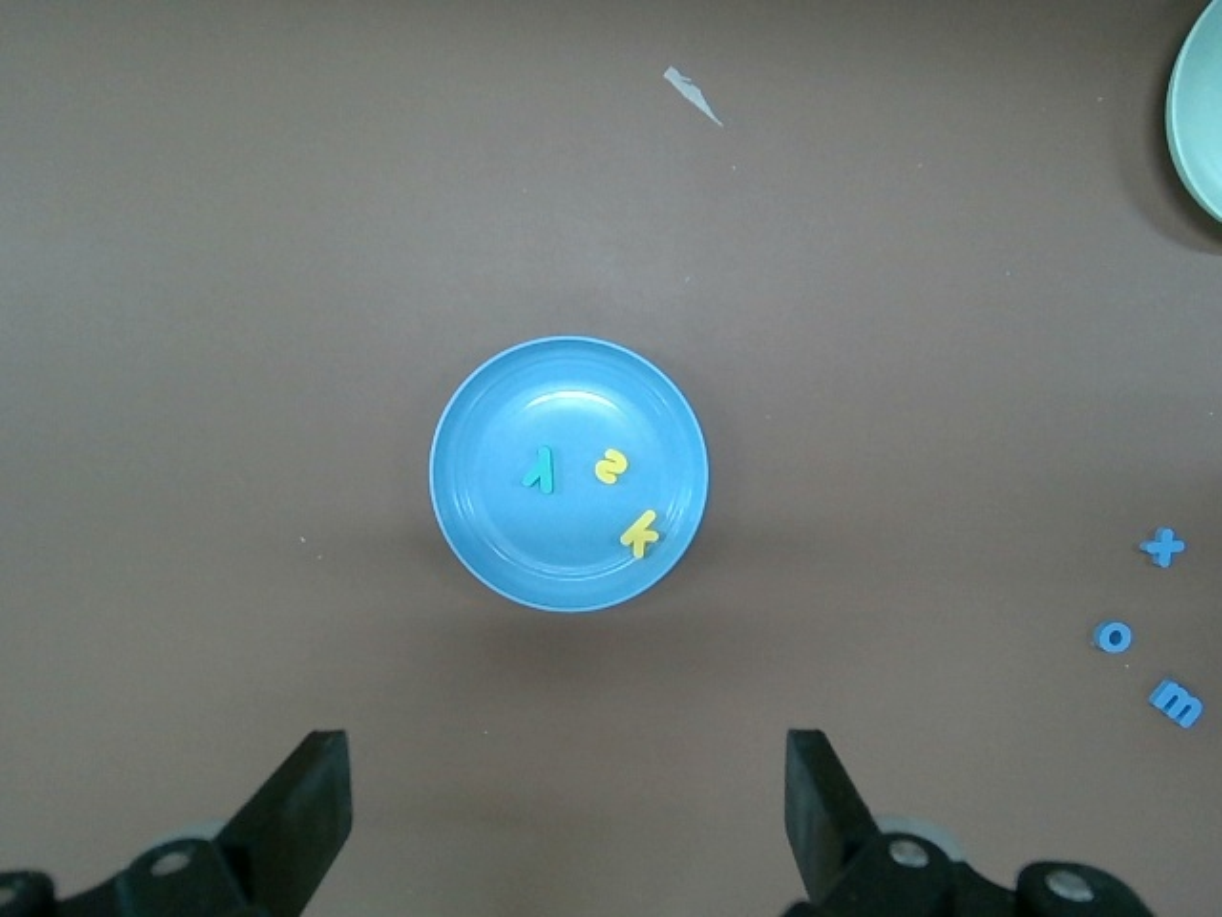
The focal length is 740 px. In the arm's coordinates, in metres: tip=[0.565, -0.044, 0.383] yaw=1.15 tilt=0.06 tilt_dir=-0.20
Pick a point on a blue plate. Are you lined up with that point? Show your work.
Blue plate: at (569, 459)
Spot straight below the gripper: (596, 477)
Offset right in the picture ≈ -0.019 m
Offset up in the picture ≈ 0.013 m
Picture right, in the arm's axes = (cos(yaw), sin(yaw)) = (cos(1.15), sin(1.15)) = (0.408, 0.913)
Picture up, in the arm's axes = (-sin(yaw), cos(yaw)) = (-0.913, 0.408)
Move = offset right × picture right + offset up × picture up = -0.019 × (0.408, 0.913) + 0.013 × (-0.913, 0.408) = (-0.020, -0.012) m
Goal = tip + move = (0.565, -0.044) + (-0.020, -0.012) = (0.545, -0.056) m
Length of the move = √((-0.020)² + (-0.012)²) = 0.023 m
Lined up (within 0.02 m)? 0.023 ≥ 0.02, so no
